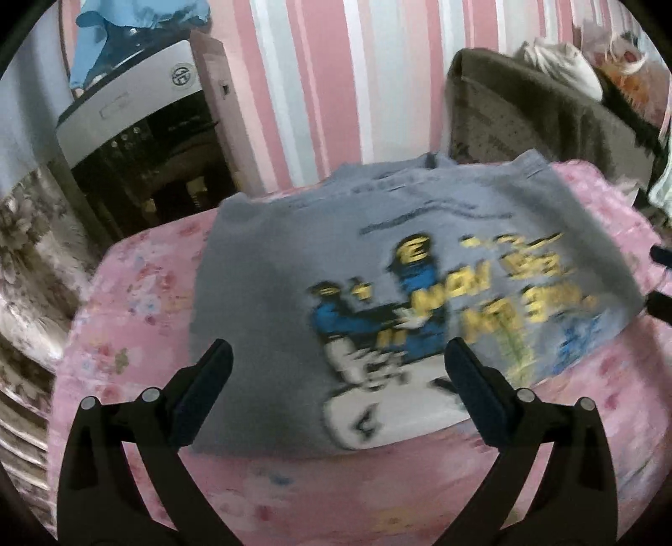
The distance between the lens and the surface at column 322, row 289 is 17 cm.
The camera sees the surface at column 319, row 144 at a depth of 73 cm.
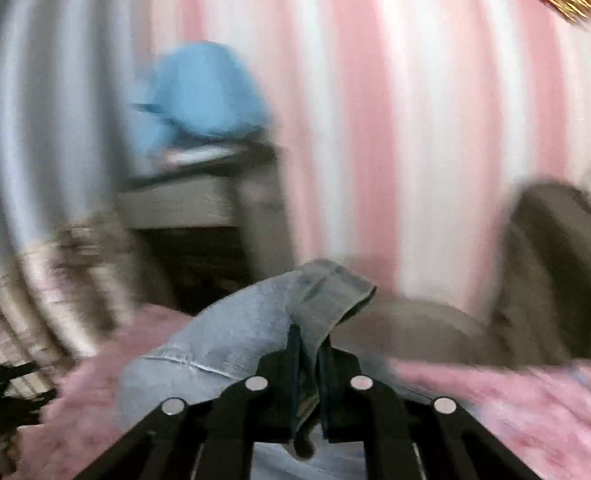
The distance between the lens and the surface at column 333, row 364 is 9 cm.
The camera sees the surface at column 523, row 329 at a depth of 49 cm.
